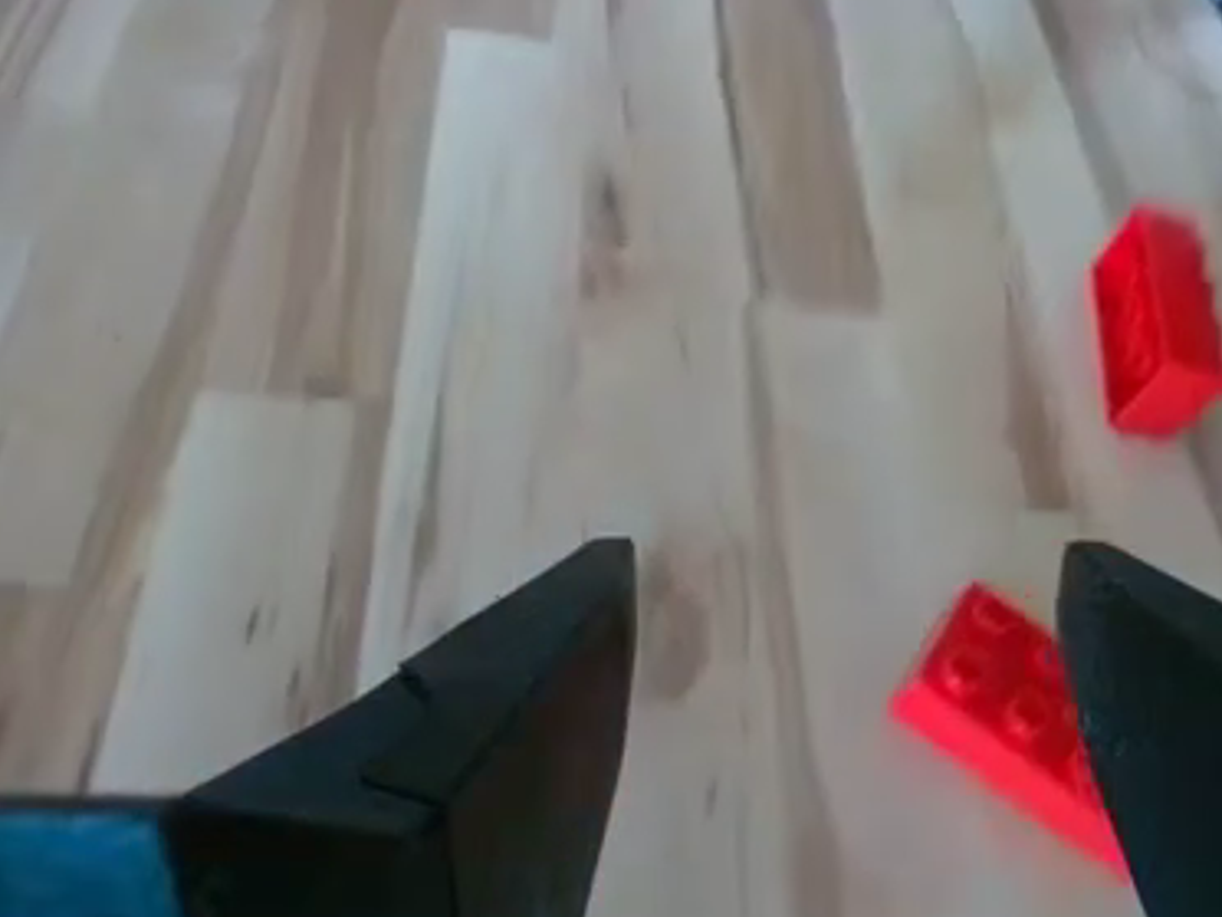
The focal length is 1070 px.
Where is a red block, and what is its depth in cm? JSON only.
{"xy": [1161, 333], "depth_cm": 28.8}
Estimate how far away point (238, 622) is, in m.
0.217
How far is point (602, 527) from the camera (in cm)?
24.9
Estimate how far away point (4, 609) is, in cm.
20.7
